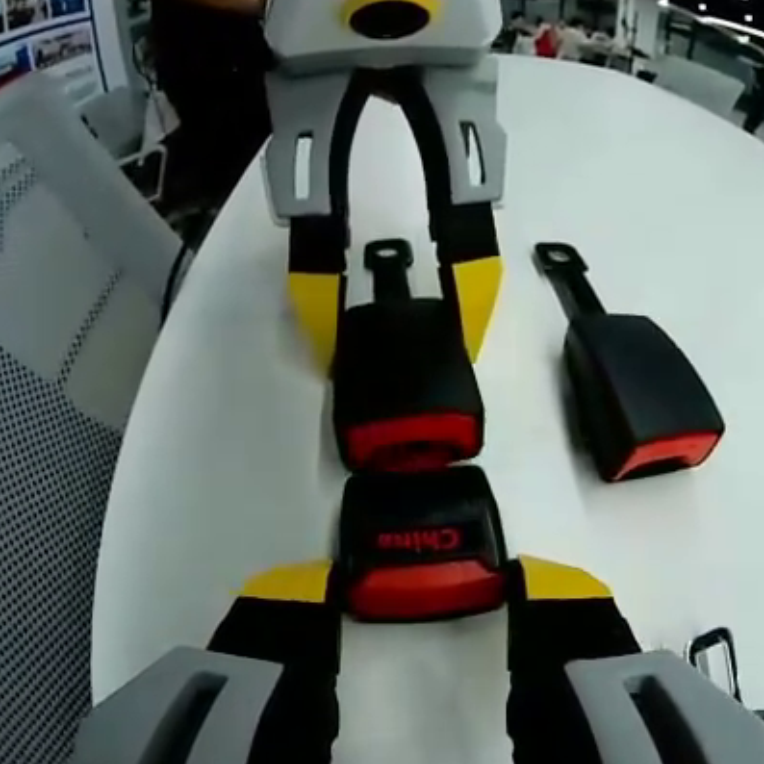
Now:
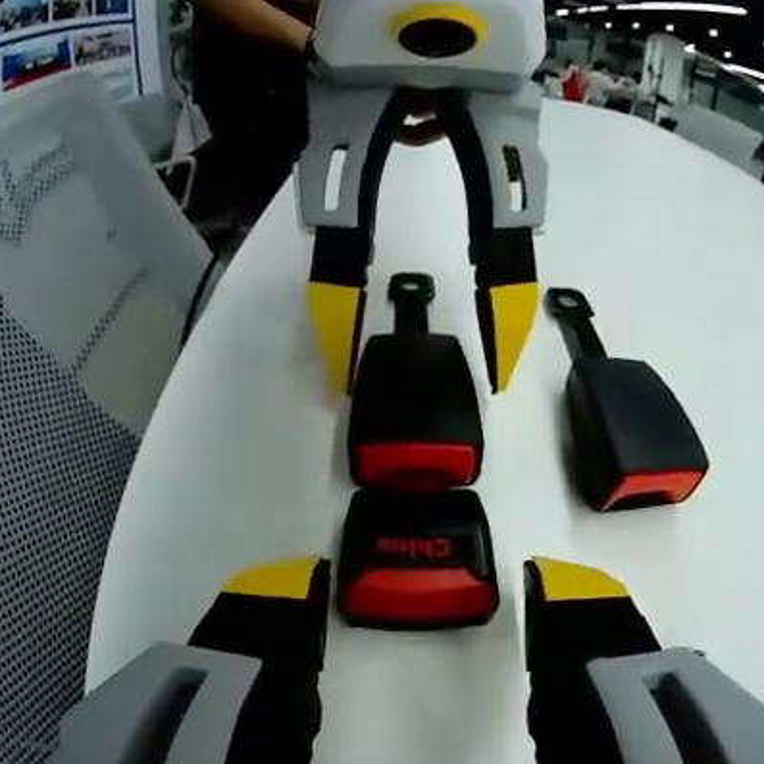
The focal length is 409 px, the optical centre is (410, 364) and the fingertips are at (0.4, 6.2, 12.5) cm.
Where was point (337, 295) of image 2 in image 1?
[318, 283]
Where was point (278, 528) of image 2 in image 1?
[275, 517]
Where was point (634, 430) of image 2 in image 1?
[641, 392]
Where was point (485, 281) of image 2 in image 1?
[447, 258]
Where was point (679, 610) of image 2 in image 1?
[697, 582]
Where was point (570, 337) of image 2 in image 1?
[564, 294]
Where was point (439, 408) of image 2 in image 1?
[431, 377]
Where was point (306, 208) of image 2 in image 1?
[278, 199]
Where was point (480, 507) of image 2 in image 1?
[485, 484]
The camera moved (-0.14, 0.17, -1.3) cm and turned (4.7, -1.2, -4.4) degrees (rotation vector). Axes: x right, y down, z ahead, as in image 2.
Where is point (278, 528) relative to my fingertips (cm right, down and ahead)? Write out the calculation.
In image 1: (275, 517)
Lens distortion: too large to triangulate
Depth by eye: about 14.8 cm
Right of the camera: about -5.3 cm
Down from the camera: about 6.5 cm
Offset = (right, down, depth) - fingertips = (-5.3, 6.5, 14.8) - (0.4, 6.2, 12.5) = (-5.7, 0.3, 2.3) cm
Between the fingers? no
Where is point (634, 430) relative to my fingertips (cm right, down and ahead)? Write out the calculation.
In image 1: (641, 392)
Lens distortion: large, but it mostly cancels out here
Without the rotation = (641, 392) rotated by (-4.7, 1.2, 4.4) degrees = (651, 445)
Parallax in x = 651 - 634 = 17 px
Pixels from centre = 651 - 410 = 241 px
Depth = (focal length * move right - pixels from centre * move ahead) / parallax = (409 * (-0.14) - 241 * (-1.3)) / 17 = (-57.26 - (-313.3)) / 17 = 256.04 / 17 = 15.1 cm
Right of the camera: about 9.3 cm
Down from the camera: about 2.7 cm
Offset = (right, down, depth) - fingertips = (9.3, 2.7, 15.1) - (0.4, 6.2, 12.5) = (8.9, -3.5, 2.6) cm
Between the fingers? no
